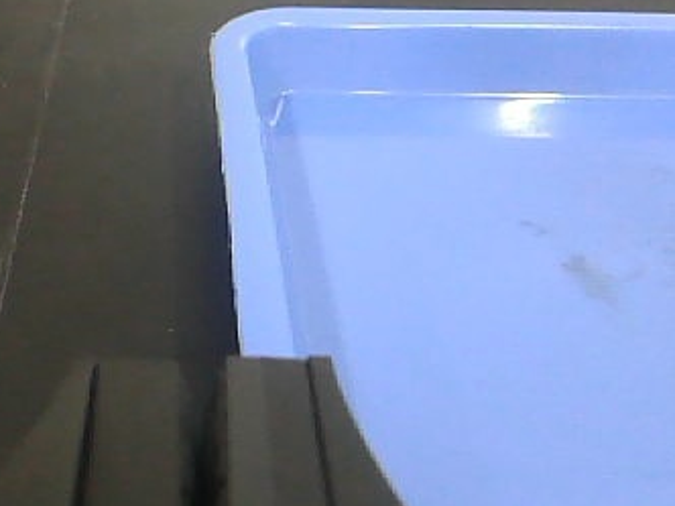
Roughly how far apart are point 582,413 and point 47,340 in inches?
6.49

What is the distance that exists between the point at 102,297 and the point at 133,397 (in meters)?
0.233

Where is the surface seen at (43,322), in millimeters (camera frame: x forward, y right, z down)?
(317, -94, 23)

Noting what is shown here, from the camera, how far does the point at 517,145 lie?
1.380 feet

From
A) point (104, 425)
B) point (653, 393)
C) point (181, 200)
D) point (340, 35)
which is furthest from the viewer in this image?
point (340, 35)

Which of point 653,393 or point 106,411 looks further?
point 653,393

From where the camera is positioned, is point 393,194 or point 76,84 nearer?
point 393,194

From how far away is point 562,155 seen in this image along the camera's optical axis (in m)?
0.418

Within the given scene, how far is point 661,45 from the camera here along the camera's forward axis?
1.438 ft

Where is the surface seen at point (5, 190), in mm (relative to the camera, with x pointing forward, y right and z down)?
(363, -124, -23)

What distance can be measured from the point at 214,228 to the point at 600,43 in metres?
0.186

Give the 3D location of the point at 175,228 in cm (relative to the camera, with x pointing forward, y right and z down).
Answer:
(35.8, -5.8, -0.8)

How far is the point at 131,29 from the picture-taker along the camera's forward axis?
46.4 centimetres

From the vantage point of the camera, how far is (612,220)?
39.2 centimetres

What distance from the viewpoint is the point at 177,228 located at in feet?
1.176

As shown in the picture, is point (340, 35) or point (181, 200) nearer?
point (181, 200)

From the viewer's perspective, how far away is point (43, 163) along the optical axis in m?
0.378

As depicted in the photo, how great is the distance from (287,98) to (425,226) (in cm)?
8.9

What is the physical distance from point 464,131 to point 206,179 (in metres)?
0.113

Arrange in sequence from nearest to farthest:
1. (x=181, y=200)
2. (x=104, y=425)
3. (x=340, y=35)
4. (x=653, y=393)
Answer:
1. (x=104, y=425)
2. (x=653, y=393)
3. (x=181, y=200)
4. (x=340, y=35)

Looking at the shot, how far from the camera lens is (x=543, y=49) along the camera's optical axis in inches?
16.91

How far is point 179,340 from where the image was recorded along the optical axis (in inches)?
12.52

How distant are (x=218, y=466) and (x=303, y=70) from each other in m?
0.342
